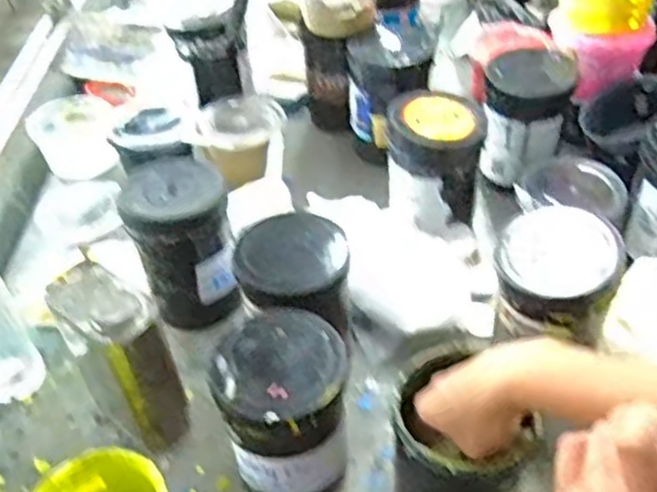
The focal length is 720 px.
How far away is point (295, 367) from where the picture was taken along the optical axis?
58.1cm

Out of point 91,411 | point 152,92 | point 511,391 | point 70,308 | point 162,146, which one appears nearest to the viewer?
point 511,391

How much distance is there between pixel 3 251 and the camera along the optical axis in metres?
0.979

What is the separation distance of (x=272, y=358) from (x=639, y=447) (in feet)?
1.048

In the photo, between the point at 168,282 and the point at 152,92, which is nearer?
the point at 168,282

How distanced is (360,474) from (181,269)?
10.75 inches

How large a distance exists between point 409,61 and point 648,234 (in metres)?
0.377

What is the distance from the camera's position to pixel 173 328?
0.813 metres

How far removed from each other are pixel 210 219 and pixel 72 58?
72.3 centimetres

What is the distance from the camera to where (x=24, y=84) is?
1.285m

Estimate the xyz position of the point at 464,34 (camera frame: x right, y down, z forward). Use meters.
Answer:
(0.248, -0.386, 1.310)

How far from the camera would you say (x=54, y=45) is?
1312 millimetres

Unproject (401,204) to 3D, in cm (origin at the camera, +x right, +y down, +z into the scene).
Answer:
(9.0, -5.1, 88.7)

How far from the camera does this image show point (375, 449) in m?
0.699

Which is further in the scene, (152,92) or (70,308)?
(152,92)

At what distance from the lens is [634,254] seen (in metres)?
0.847

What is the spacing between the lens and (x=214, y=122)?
1.009 m

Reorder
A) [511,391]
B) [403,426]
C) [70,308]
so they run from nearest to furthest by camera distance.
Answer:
[511,391]
[403,426]
[70,308]

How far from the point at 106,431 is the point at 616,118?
2.519 feet

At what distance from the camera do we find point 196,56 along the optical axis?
101.7 centimetres

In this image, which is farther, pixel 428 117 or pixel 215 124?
pixel 215 124

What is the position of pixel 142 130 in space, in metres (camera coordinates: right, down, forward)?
(-0.266, -0.165, 1.030)

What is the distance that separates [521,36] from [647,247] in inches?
18.58
